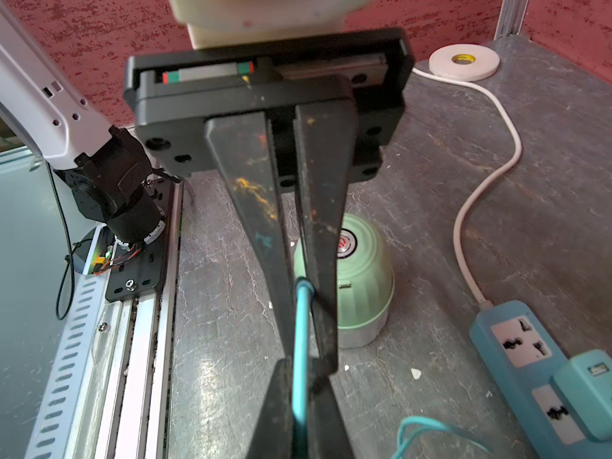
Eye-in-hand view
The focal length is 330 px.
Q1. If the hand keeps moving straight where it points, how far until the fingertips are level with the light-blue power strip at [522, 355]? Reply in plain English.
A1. Around 12.4 centimetres to go.

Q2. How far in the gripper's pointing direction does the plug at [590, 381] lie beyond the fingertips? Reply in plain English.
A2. It's 7.9 centimetres.

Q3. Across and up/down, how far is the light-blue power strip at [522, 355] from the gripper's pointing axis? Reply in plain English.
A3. The in-plane displacement from the gripper axis to the light-blue power strip at [522, 355] amounts to 18.0 centimetres right and 14.2 centimetres down.

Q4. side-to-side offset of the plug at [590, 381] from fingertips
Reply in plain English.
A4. 18.8 centimetres right to line up with the plug at [590, 381].

